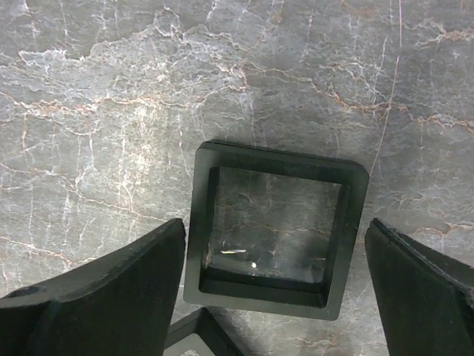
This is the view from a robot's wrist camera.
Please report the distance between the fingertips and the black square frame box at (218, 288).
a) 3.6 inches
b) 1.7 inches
b) 1.7 inches
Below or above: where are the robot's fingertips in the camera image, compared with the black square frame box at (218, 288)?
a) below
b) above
b) above
